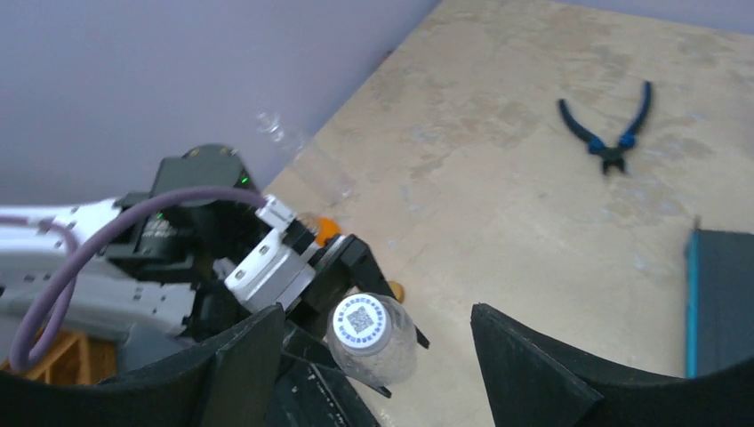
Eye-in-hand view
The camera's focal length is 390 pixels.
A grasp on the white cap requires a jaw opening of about 3 cm.
